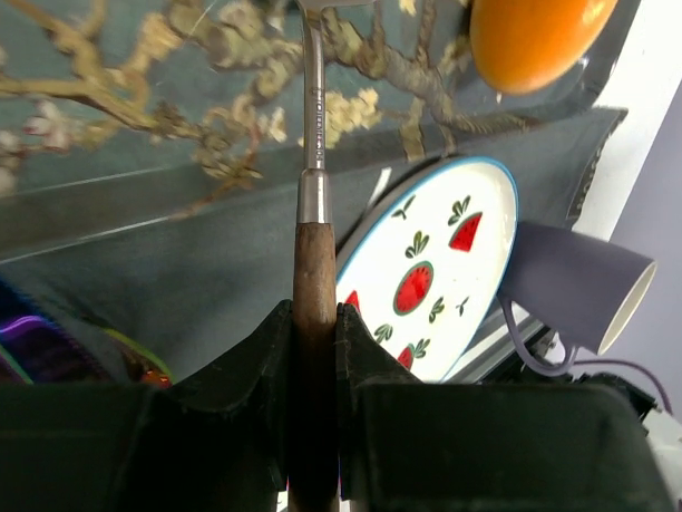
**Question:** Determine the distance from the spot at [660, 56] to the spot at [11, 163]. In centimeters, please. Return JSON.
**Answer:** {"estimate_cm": 56}

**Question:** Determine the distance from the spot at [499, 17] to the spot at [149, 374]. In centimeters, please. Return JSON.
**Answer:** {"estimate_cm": 21}

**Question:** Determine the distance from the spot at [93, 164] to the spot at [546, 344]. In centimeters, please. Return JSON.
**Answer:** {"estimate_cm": 67}

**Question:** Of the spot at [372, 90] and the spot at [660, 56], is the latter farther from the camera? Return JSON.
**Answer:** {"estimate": true}

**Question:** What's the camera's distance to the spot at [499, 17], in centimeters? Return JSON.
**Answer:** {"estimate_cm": 20}

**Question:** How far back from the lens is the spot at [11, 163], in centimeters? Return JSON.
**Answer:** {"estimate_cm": 12}

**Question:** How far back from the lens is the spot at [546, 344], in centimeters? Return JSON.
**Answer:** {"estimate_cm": 65}

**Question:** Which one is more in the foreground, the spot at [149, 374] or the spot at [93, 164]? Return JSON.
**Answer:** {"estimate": "spot at [93, 164]"}

